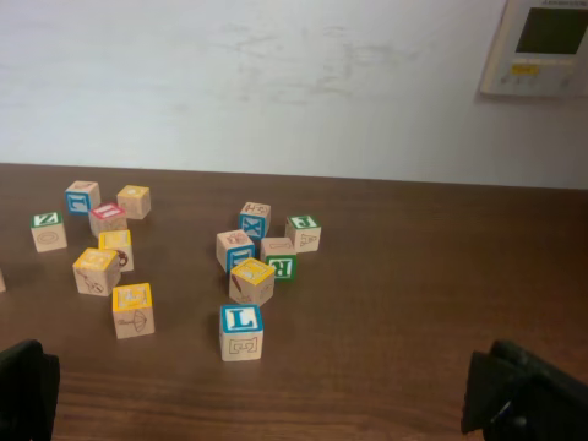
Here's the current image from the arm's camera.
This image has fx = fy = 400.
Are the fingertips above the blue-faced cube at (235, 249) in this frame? no
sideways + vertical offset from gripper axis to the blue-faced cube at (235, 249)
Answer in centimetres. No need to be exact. left 1 cm / down 12 cm
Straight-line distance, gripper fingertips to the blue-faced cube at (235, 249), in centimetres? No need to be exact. 31 cm
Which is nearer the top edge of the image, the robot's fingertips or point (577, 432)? the robot's fingertips
